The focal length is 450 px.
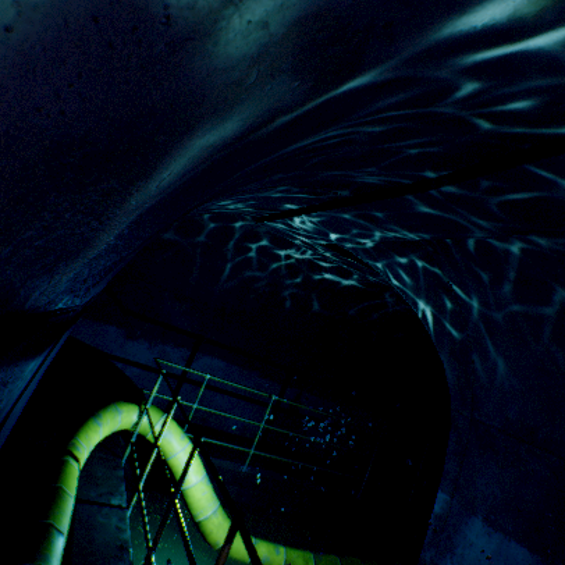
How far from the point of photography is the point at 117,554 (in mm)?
4273

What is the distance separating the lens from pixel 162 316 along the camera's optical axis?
8.52 m

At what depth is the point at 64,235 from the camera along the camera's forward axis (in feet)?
2.75

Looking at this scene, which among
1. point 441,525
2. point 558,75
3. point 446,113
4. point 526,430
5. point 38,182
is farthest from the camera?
point 441,525

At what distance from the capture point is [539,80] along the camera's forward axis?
5.34 ft

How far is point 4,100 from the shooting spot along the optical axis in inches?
21.4

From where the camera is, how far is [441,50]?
1.20 metres

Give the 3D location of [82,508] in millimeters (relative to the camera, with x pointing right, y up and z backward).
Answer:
(-1968, -2243, -4799)

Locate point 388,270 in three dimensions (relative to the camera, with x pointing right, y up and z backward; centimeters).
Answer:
(148, 18, -598)

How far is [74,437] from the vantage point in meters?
5.14

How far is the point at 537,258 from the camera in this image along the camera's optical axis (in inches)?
143

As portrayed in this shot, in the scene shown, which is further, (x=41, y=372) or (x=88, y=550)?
(x=88, y=550)

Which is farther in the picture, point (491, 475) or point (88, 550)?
point (491, 475)

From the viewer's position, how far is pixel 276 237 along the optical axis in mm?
7674

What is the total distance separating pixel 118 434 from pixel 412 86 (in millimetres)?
6975

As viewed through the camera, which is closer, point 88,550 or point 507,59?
point 507,59

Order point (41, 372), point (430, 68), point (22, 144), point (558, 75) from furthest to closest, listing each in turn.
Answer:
1. point (41, 372)
2. point (558, 75)
3. point (430, 68)
4. point (22, 144)

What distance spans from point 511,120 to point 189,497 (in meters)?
6.26

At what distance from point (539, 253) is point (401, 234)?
4.52 ft

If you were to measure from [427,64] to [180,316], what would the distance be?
780 centimetres

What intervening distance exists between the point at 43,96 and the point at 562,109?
2141mm

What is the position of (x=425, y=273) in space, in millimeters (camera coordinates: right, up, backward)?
(1752, 125, -5281)

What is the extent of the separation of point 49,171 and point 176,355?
8.32 metres
